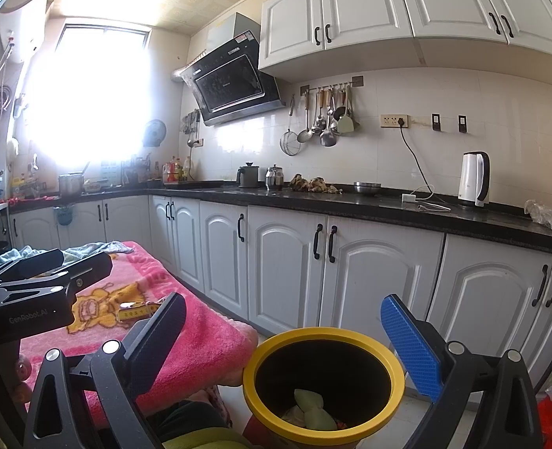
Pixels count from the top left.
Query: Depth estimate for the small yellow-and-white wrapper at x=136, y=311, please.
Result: 14.9 inches.
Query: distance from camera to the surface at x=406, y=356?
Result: 3.2 inches.
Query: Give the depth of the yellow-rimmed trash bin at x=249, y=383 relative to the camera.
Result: 12.4 inches.
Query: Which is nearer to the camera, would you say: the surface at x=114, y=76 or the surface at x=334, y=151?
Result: The surface at x=334, y=151.
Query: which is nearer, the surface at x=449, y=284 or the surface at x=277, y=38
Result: The surface at x=449, y=284.
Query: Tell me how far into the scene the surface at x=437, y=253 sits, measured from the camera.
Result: 22.7 inches.
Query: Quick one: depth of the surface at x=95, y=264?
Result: 5.1 inches.
